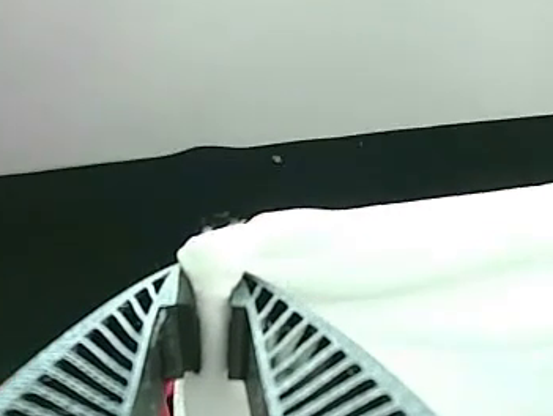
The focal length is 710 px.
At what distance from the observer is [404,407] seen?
9.1 cm

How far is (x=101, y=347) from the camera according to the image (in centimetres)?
10.7

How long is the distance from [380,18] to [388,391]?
0.458 metres

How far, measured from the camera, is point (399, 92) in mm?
554

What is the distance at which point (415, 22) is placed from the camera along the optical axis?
0.518 m

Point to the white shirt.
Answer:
[533, 300]

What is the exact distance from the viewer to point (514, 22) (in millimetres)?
515

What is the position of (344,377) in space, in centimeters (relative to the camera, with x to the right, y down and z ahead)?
(0.9, 2.3, 9.8)

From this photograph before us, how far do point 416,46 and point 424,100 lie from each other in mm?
47

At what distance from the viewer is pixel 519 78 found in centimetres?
54.2

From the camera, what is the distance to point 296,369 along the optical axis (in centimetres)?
10.0

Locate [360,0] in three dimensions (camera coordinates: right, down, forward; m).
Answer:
(0.061, -0.150, 0.508)

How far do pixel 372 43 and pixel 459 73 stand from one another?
7.2 centimetres

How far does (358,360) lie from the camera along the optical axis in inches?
3.93
